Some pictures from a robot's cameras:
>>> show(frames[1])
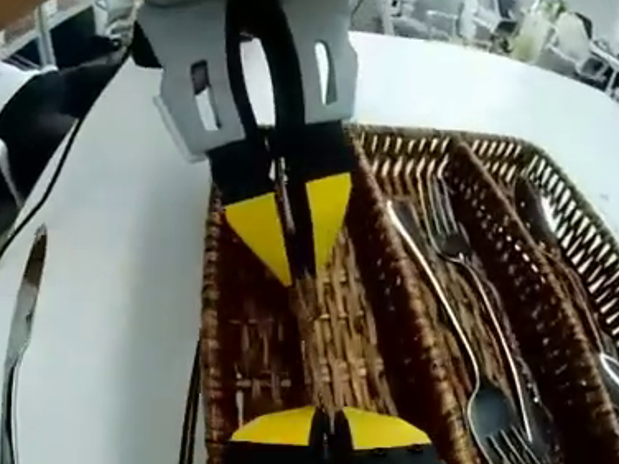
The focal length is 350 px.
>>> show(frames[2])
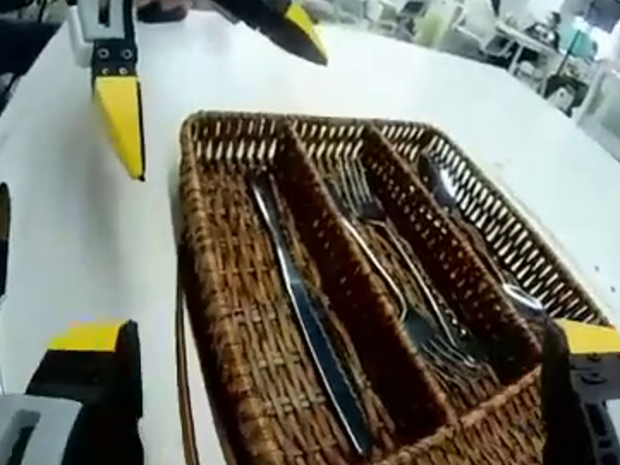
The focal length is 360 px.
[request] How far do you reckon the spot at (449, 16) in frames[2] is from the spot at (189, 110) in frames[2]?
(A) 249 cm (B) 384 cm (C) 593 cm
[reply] B
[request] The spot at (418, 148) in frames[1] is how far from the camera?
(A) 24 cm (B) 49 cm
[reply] A
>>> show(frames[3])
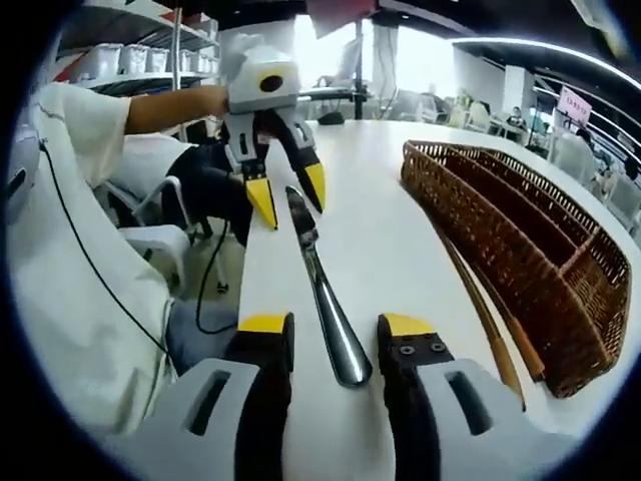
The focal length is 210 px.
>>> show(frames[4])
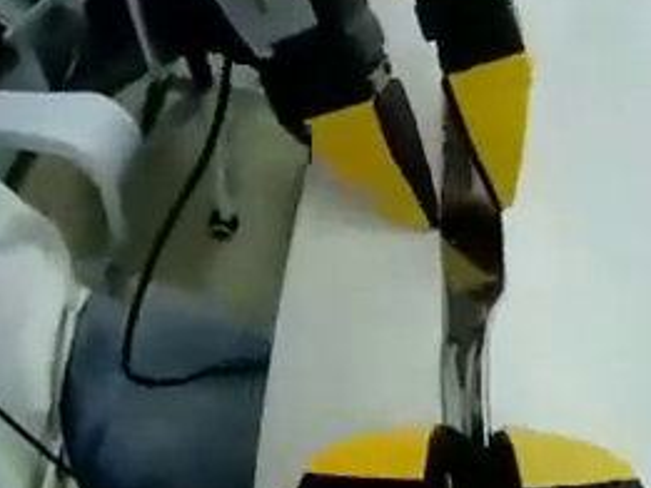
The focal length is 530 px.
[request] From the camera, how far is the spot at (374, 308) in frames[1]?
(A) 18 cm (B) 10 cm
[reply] A
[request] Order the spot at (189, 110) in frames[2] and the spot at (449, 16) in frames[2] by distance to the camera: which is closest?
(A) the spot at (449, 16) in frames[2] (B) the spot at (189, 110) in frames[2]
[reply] B
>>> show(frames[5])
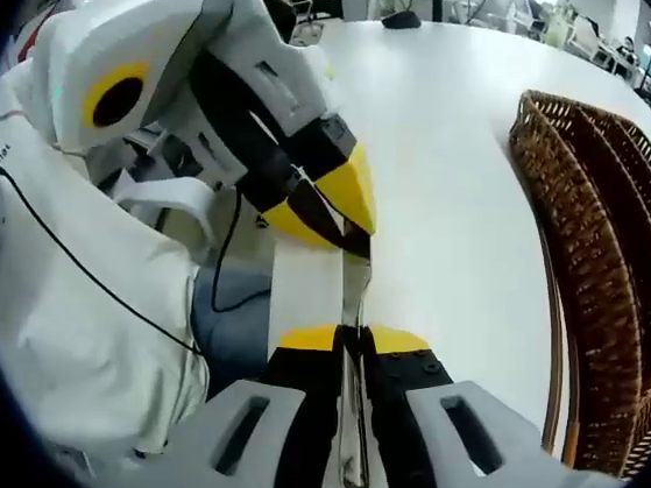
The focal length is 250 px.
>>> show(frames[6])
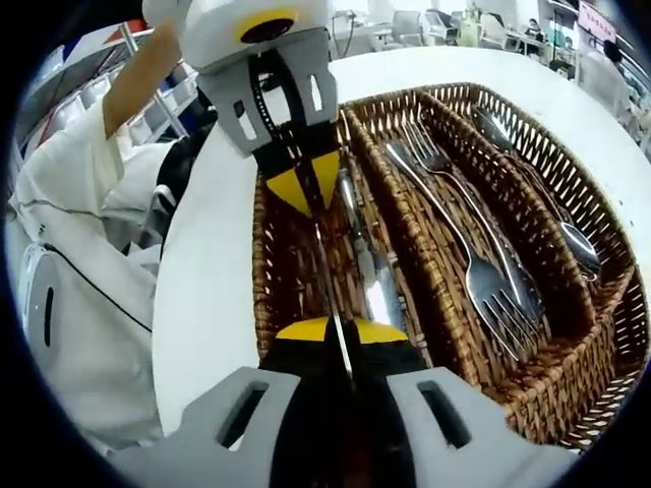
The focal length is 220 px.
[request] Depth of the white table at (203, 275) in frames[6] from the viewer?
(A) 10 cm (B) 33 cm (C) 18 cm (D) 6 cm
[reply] C
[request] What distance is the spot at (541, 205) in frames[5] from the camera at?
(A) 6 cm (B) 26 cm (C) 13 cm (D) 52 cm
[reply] C
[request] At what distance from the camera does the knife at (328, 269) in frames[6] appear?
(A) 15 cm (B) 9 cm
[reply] A
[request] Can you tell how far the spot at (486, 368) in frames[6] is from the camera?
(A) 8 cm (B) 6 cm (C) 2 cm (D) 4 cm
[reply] A
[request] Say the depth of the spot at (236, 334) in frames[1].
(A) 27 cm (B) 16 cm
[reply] B
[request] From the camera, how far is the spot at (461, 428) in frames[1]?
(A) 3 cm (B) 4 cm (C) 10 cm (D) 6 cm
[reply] C
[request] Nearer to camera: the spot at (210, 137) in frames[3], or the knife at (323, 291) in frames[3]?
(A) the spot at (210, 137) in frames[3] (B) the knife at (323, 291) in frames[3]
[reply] B
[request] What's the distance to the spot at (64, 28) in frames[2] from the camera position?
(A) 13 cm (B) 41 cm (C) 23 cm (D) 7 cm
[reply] B
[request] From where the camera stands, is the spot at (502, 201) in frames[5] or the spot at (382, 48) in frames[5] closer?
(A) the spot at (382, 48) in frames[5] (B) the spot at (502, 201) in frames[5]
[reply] B
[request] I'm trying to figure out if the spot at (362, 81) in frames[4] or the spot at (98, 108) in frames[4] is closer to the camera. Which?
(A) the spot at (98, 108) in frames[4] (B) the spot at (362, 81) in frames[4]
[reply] B
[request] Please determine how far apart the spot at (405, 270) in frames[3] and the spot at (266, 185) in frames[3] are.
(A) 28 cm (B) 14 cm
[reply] B
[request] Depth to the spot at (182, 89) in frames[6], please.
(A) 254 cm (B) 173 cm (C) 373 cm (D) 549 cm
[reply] B
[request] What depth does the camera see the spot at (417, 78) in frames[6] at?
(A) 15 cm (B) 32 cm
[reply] B
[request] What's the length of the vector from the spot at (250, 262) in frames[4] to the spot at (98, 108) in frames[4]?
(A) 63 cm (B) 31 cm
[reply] A
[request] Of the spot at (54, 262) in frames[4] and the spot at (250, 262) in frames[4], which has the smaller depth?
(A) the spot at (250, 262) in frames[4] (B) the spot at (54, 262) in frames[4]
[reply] B
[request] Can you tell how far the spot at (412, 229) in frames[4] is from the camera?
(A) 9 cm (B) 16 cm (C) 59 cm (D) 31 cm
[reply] B
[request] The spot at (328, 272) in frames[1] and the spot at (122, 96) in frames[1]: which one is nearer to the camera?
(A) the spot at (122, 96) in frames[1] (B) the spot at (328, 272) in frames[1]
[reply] B
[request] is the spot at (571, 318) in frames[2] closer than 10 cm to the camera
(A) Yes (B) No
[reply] B
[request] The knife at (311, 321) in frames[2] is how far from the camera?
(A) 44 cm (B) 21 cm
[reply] B
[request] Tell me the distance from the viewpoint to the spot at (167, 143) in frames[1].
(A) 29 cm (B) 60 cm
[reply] A
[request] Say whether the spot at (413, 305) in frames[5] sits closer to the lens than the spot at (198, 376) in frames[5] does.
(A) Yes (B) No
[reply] A
